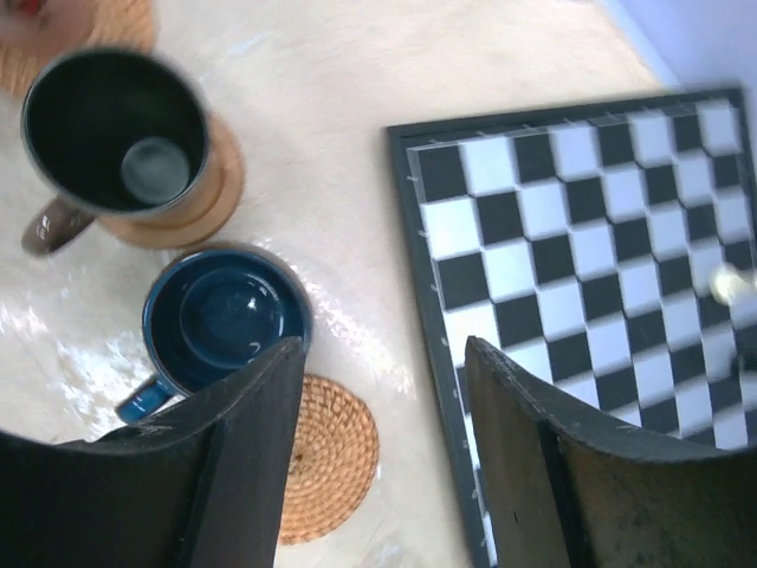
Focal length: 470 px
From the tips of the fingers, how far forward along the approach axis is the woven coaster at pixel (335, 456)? 1.1 inches
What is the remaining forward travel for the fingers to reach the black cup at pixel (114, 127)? 4.8 inches
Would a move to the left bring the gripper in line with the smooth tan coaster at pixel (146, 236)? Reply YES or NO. YES
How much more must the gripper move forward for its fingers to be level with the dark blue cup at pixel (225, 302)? 3.5 inches
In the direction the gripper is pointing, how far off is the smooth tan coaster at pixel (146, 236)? 4.3 inches
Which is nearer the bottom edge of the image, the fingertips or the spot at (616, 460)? The spot at (616, 460)
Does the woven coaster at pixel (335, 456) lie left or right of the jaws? Left
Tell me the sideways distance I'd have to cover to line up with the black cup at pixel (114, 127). 5.2 inches left
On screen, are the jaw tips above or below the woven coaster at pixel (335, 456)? Above
